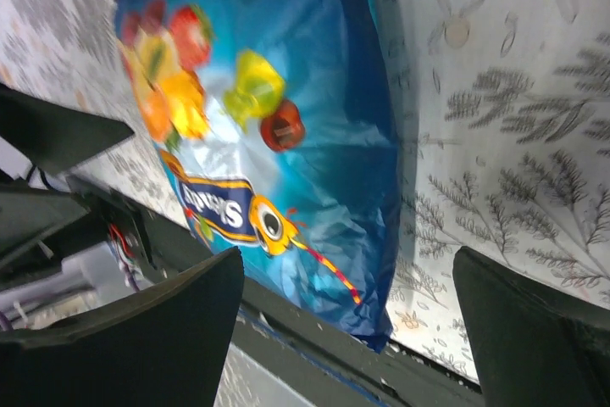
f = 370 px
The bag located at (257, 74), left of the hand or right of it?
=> left
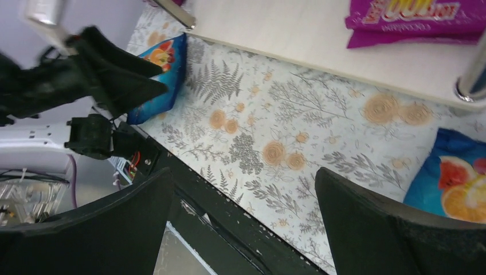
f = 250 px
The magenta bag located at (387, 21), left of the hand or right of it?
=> right
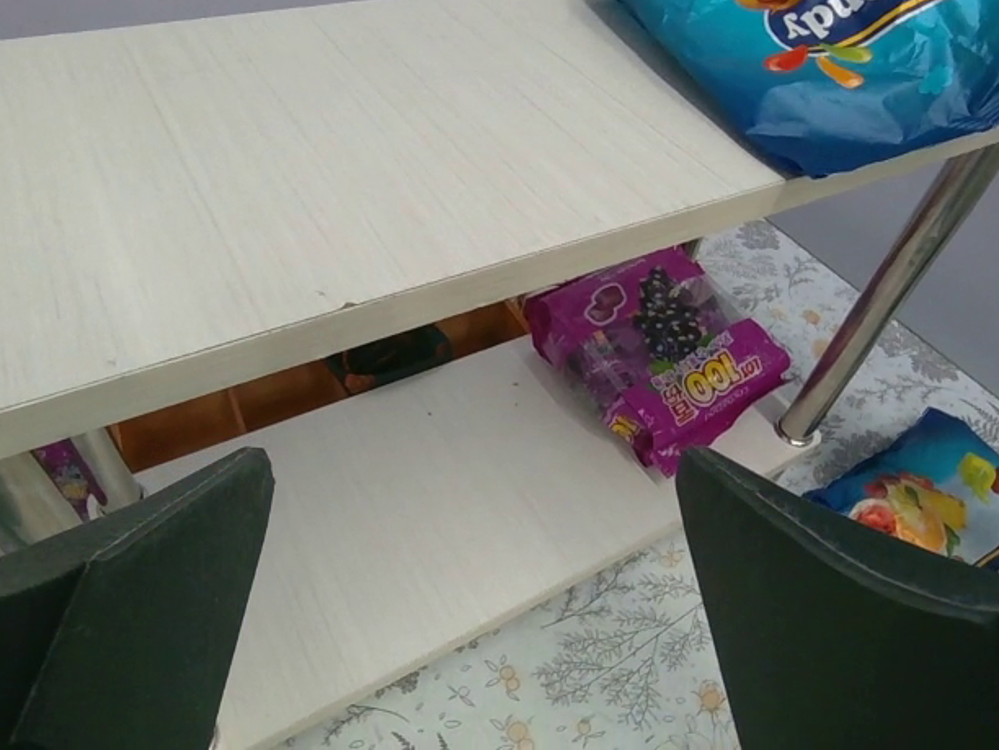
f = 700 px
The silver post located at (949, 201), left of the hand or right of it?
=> right
